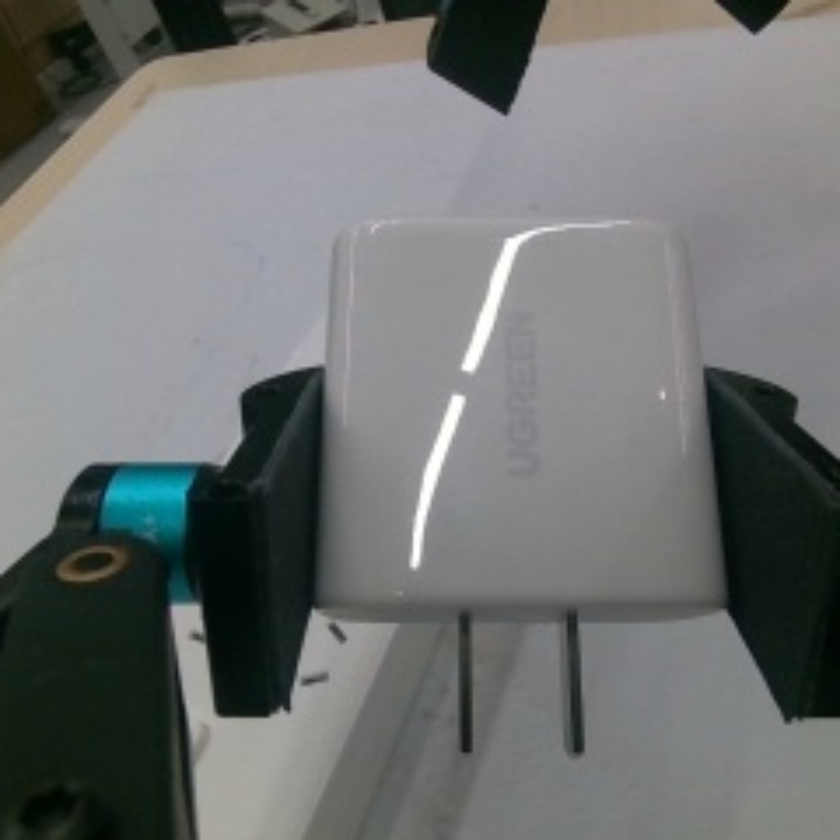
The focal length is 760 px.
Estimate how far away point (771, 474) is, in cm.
7.2
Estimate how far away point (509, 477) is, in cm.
8.0
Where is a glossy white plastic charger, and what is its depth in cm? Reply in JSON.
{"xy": [519, 509], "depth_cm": 7.9}
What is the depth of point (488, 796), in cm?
19.8
